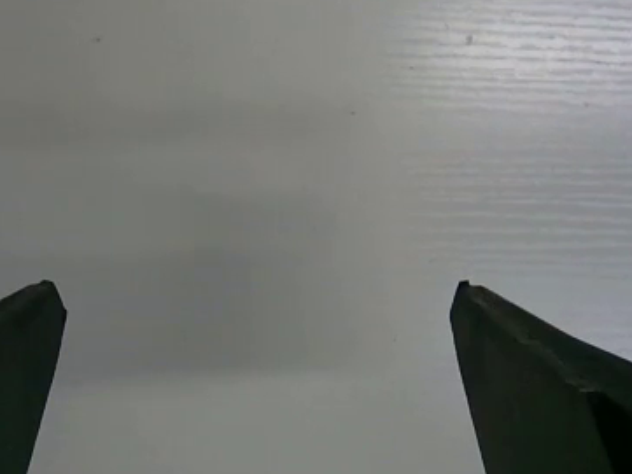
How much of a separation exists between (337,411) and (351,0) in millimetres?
142

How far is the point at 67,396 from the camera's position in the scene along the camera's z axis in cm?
24.6

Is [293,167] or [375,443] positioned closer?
[293,167]

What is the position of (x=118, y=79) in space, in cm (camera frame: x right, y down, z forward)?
(-6.4, -5.1, 21.7)

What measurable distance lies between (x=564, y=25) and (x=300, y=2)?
8.3cm

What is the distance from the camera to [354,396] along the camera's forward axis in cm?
24.8

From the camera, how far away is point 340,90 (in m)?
0.22

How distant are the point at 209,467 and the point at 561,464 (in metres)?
0.18

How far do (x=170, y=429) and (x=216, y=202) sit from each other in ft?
0.29

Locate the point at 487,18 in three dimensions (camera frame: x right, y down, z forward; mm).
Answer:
(54, -69, 215)

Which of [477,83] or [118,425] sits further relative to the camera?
[118,425]

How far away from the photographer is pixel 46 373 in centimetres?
14.0

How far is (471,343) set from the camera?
136 mm

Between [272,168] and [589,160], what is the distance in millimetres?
104

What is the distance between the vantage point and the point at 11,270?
0.764ft

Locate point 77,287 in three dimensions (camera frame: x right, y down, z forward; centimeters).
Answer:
(-8.3, 1.8, 23.5)

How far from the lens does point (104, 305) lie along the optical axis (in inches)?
9.33

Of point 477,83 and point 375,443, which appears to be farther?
point 375,443

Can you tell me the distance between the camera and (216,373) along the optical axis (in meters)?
0.24

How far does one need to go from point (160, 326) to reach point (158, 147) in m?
0.06

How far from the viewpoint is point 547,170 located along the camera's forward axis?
0.23 meters
